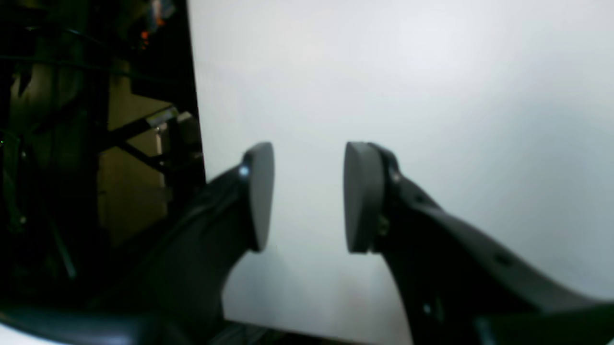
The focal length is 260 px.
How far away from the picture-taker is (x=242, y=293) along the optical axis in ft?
1.080

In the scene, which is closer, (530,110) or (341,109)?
(530,110)

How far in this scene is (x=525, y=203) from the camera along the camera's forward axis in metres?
0.172

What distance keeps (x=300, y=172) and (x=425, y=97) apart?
0.451 feet

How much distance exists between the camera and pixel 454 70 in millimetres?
196

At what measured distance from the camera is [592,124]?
15.5cm

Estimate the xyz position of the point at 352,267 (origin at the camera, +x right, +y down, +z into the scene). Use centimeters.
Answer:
(3.8, 8.7, 24.4)

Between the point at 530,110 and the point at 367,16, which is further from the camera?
the point at 367,16

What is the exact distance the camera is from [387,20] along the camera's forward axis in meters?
0.225

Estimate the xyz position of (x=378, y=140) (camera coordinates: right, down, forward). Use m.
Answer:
(0.058, -0.030, 0.229)

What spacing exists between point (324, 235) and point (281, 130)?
4.87 inches

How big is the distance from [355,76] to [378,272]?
179 mm

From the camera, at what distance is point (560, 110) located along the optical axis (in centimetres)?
16.3

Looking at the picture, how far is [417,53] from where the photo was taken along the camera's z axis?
21.1cm

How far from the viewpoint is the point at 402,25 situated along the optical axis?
21.8cm

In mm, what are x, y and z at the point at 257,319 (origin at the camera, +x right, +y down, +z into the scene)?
(-67, 176, 316)

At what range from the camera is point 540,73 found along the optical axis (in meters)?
0.168

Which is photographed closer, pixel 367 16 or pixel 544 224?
pixel 544 224

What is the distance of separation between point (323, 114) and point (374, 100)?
0.054 m

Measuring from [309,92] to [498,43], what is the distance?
0.161m

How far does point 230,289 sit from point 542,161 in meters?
0.349
